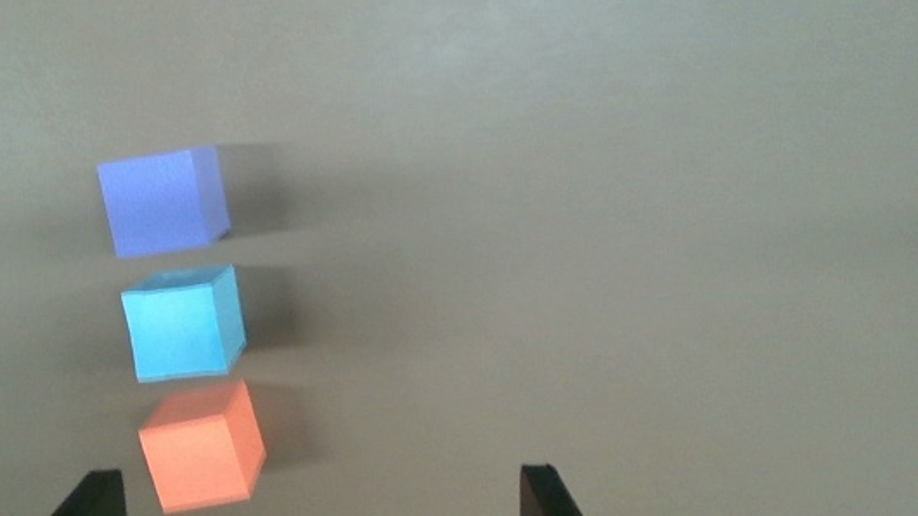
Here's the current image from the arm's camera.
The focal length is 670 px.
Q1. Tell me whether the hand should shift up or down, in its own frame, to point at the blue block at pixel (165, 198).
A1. In the gripper frame, the vertical direction toward the blue block at pixel (165, 198) is up.

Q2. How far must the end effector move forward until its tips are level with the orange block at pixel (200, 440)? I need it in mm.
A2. Estimated 275 mm.

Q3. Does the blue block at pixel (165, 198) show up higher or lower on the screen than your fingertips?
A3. In the 2D image, the blue block at pixel (165, 198) appears higher than the fingertips.

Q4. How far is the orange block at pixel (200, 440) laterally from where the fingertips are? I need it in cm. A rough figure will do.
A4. For the orange block at pixel (200, 440): 10 cm left.

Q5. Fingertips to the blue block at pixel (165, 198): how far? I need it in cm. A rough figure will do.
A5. Looks like 28 cm.

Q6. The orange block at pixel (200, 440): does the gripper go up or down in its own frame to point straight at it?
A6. For pointing at the orange block at pixel (200, 440), the required vertical shift in the gripper's own frame is down.

